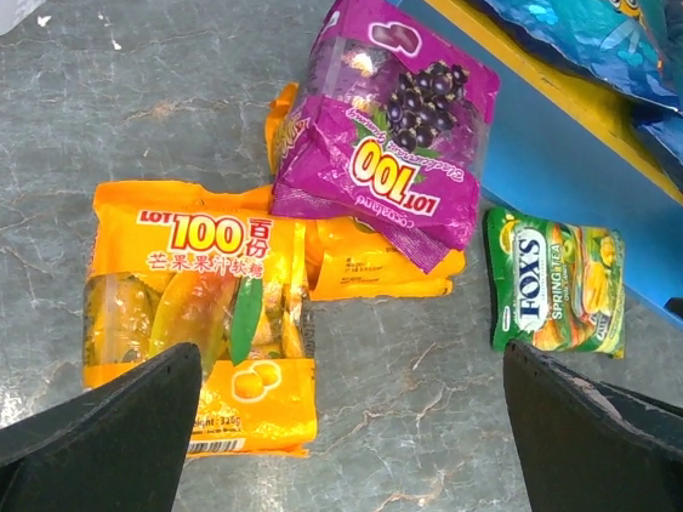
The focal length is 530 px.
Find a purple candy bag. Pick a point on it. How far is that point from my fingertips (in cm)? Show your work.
Where the fingertips would meet: pixel (349, 354), depth ≈ 14.9 cm
Purple candy bag: pixel (385, 141), depth ≈ 32.7 cm
Ahead = object depth - fingertip depth = 32.7 - 14.9 = 17.8 cm
Right of the fingertips ≈ 2.0 cm
Down from the fingertips ≈ -11.1 cm
Distance = √(ahead² + right² + down²) = √(17.8² + 2.0² + (-11.1)²) = 21.1 cm
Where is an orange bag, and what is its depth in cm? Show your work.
Location: (195, 256)
Opposite edges: (200, 187), (200, 454)
Apparent span = 454 - 187 = 267 px
Physical span ≈ 15.9 cm
Depth = focal length × physical span / apparent span = 530 × 15.9 / 267 = 31.6 cm
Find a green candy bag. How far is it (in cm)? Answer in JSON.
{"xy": [557, 260], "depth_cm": 49.9}
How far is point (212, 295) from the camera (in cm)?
30.5
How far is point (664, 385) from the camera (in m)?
0.572
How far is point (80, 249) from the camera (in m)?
0.343
